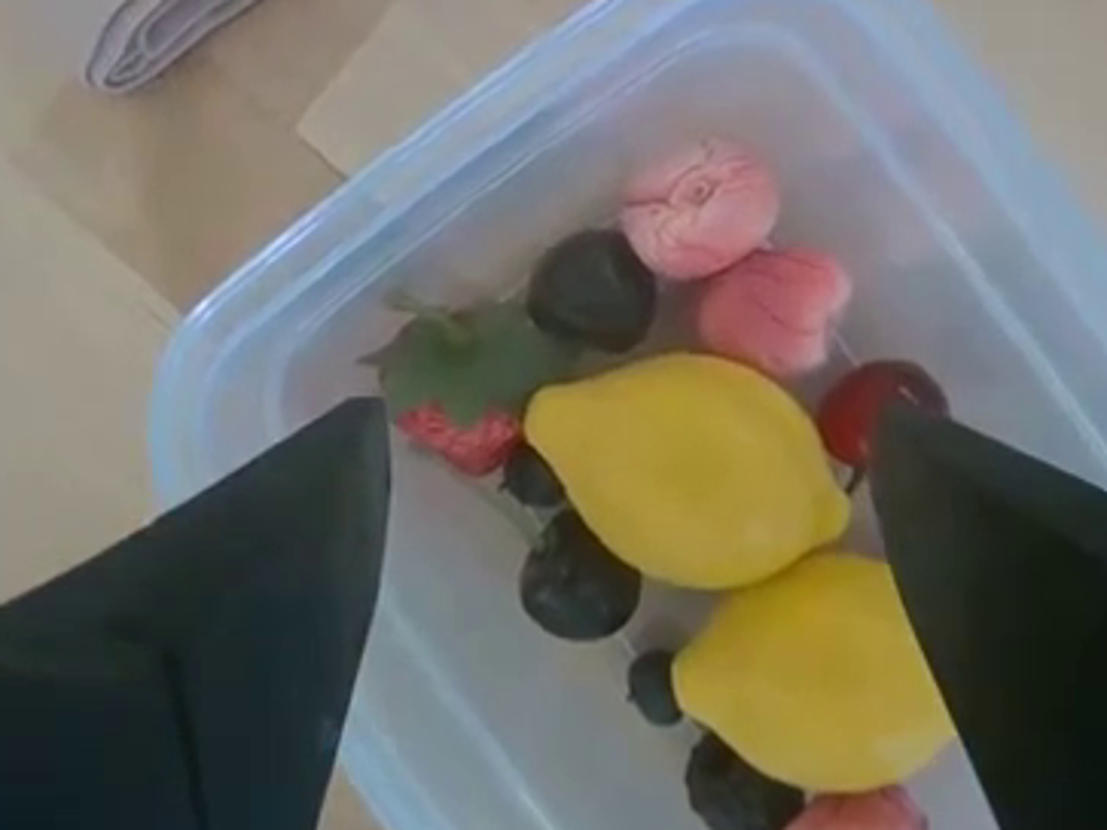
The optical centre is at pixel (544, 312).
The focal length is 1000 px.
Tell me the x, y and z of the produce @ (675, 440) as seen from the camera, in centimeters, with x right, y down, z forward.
(2.2, 2.2, 16.8)
